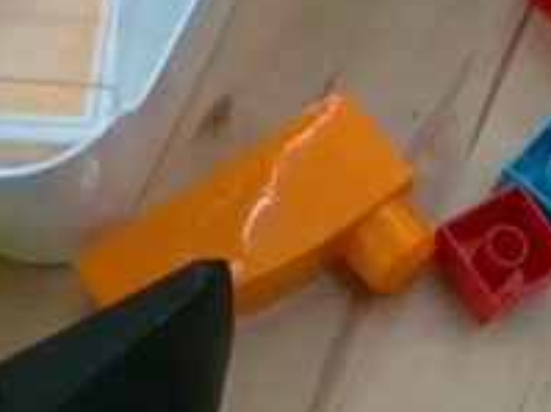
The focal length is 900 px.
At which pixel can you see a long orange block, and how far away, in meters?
[250,206], 0.270 meters

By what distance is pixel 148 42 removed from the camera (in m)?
0.309

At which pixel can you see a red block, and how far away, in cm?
(502, 250), 28.0 cm

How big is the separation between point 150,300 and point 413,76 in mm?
241

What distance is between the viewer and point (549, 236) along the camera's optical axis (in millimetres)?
273

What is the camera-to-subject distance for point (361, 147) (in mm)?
277

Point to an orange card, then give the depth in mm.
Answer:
(9,17), 299 mm

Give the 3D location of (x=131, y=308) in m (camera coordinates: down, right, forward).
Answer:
(0.010, -0.014, 0.095)

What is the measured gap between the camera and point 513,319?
0.938 ft

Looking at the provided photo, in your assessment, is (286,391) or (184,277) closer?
(184,277)

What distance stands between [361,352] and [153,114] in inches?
3.75

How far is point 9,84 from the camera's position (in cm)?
28.8

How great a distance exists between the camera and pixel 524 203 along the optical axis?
0.912ft

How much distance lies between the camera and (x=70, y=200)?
244mm

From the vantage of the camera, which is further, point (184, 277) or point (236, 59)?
point (236, 59)

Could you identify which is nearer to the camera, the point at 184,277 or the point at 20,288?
the point at 184,277

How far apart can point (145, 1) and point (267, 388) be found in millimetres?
138

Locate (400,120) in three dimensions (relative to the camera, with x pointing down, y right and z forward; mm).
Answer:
(-30, 45, 314)

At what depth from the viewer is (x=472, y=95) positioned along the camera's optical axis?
320 mm
